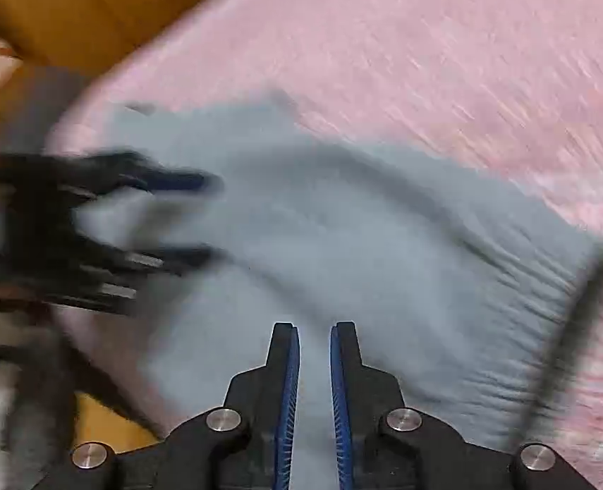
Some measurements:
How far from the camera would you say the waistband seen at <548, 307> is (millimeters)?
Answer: 144 mm
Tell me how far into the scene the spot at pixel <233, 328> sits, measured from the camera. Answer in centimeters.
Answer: 23.4 cm
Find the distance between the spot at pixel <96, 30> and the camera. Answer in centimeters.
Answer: 196.3 cm
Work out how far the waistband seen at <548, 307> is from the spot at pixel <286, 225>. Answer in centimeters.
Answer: 15.6 cm
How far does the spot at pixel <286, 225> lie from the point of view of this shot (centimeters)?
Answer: 25.6 cm
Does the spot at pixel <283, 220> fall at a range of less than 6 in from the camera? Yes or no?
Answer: no
